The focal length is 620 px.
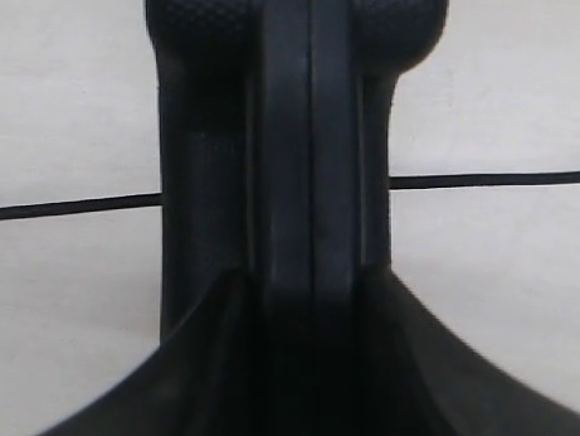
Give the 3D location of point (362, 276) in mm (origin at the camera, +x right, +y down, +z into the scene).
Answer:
(13, 10, 111)

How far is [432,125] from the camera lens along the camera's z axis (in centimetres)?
33.0

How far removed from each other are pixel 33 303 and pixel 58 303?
0.013 m

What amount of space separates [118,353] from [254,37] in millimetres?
256

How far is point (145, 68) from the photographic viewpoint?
318 millimetres

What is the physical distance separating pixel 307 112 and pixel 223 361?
44 millimetres

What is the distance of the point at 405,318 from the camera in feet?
0.310

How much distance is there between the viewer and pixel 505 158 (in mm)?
333

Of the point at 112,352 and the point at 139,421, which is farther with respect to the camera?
the point at 112,352

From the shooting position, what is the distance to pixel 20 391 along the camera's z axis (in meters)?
0.326

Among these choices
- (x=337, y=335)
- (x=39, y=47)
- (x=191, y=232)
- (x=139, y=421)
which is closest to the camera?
(x=139, y=421)

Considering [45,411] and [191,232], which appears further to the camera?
[45,411]

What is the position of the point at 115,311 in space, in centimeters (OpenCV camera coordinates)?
(-9.1, 4.8, 32.6)

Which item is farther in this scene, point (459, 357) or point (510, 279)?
point (510, 279)

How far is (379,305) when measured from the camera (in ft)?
0.328

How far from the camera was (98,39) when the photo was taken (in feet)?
1.035

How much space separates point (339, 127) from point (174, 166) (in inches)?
1.76

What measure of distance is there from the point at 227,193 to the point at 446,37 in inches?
9.23

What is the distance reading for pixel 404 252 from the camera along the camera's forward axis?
0.333 meters

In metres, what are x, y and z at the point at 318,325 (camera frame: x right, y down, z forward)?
(0.005, 0.018, 0.107)

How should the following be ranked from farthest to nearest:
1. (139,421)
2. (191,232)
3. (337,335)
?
(191,232)
(337,335)
(139,421)

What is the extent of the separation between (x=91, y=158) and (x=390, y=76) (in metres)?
0.233

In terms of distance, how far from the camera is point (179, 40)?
11.0cm
